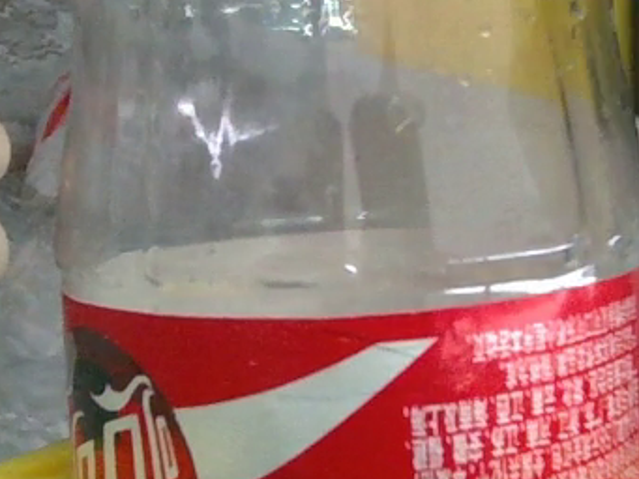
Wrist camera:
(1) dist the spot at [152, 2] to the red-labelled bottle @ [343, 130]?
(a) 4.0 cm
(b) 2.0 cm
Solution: b
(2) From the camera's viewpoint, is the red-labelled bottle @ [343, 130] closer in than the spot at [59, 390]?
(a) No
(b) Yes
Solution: b
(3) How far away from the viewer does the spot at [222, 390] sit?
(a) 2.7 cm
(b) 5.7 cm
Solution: b
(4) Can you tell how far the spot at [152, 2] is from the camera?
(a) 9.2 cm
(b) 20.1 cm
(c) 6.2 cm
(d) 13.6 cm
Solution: c
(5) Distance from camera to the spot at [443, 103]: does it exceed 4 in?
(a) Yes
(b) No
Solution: b
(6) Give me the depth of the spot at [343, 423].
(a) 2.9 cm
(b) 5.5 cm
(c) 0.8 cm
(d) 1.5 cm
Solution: b
